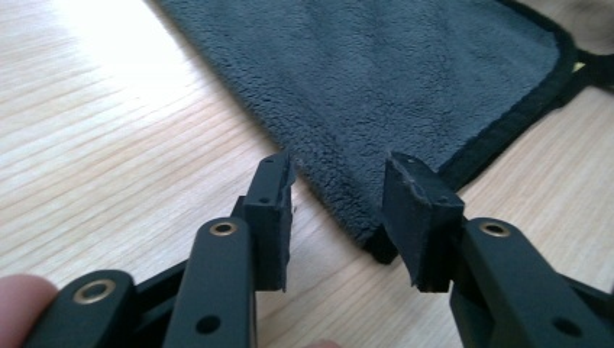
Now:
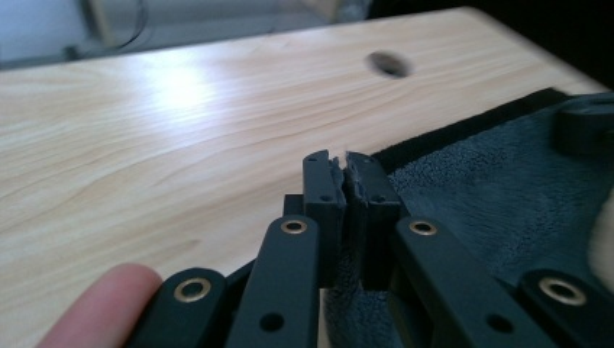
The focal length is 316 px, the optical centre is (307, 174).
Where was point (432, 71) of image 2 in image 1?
out of view
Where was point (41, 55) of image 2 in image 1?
out of view
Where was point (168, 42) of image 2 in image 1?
out of view
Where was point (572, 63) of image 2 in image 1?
out of view
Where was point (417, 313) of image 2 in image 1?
on the gripper
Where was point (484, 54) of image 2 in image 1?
out of view
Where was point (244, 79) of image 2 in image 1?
out of view
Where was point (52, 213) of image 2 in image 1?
out of view
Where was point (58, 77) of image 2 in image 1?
out of view
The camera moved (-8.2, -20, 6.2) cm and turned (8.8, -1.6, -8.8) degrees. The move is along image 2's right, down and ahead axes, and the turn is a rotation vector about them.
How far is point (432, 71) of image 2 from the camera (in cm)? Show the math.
Same point in image 1: out of view, so can't triangulate
Estimated depth ~ 33.7 cm
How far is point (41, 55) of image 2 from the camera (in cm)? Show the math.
Same point in image 1: out of view, so can't triangulate
Estimated depth ~ 114.3 cm
